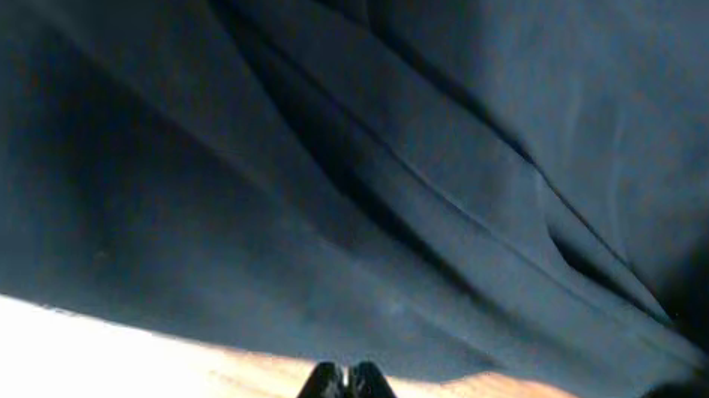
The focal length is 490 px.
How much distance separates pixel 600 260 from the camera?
191 mm

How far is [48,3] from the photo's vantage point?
0.10 m

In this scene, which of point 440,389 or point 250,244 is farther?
point 440,389

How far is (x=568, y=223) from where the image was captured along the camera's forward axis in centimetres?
17.7

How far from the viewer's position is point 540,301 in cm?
16.5

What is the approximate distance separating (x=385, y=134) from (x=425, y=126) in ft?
0.04

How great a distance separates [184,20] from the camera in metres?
0.11

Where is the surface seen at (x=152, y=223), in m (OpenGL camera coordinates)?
(-0.048, -0.006, -0.114)

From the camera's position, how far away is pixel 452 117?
144mm

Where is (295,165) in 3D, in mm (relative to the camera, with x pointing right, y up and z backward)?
(-15, 8, -125)

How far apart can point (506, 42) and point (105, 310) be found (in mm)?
134

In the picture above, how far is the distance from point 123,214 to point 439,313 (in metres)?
0.10

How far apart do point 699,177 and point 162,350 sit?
0.22 metres

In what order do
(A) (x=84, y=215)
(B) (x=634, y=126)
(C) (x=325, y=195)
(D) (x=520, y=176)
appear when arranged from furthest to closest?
(B) (x=634, y=126), (D) (x=520, y=176), (C) (x=325, y=195), (A) (x=84, y=215)

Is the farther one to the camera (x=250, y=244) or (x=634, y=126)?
(x=634, y=126)

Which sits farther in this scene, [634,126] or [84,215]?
[634,126]

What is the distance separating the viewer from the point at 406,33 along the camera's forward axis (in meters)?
0.14

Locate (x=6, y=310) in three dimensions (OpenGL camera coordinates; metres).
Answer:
(-0.082, -0.026, -0.112)

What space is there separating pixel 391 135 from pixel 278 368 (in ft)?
0.27

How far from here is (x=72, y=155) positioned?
105 millimetres

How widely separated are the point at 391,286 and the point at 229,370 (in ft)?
0.18

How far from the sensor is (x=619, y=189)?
0.19m

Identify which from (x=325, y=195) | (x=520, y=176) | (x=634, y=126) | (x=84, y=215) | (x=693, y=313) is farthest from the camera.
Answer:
(x=693, y=313)
